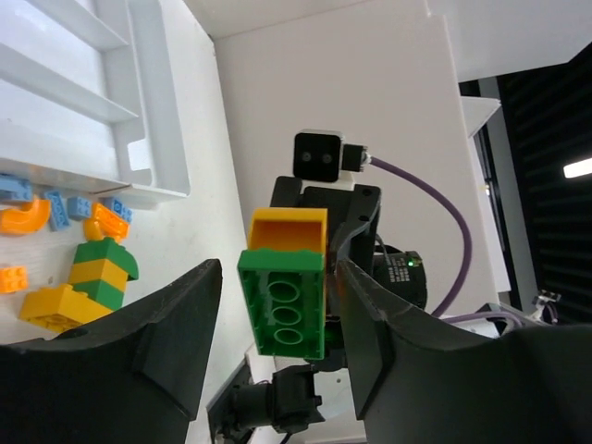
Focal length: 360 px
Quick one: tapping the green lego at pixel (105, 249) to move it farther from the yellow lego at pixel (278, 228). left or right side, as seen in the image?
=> right
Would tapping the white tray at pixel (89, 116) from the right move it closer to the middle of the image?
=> no
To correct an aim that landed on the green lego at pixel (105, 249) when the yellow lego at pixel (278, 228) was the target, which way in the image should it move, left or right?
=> right
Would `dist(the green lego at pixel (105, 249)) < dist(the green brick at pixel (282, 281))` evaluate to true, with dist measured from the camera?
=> no
